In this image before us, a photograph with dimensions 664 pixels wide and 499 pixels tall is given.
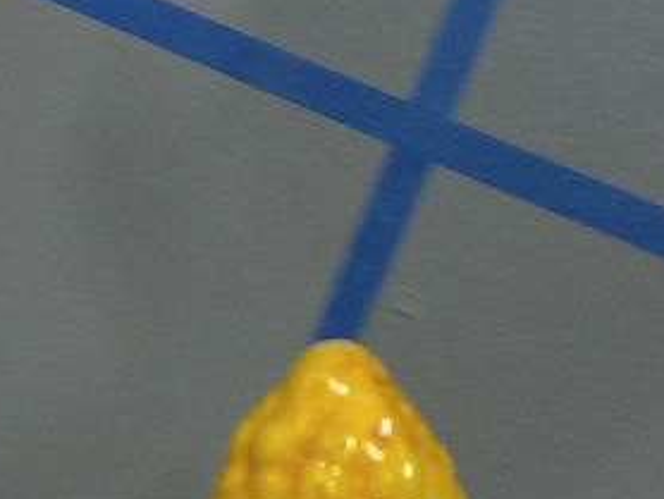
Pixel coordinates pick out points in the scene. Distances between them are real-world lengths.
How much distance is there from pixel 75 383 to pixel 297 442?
5.52 inches

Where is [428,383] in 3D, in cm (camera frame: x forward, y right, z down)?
(25.6, 2.2, 3.1)

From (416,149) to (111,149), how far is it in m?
0.072

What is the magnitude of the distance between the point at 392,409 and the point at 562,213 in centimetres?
12.3

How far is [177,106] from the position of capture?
0.259 metres

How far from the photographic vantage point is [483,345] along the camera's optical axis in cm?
25.5

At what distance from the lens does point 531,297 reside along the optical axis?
25.4cm

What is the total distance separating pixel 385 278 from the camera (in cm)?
25.5

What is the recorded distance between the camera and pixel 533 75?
0.253 m

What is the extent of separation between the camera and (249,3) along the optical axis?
0.842ft

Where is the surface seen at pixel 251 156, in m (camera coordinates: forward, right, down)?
(0.258, -0.019, -0.022)

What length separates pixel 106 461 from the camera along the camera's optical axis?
262 mm

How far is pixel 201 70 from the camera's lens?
258 mm

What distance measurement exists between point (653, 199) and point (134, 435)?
131 millimetres

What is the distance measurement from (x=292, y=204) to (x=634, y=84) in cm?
8.0

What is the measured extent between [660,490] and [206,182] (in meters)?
0.124

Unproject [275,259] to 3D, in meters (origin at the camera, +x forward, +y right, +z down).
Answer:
(0.258, -0.013, 0.002)

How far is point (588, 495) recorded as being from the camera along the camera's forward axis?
0.253m
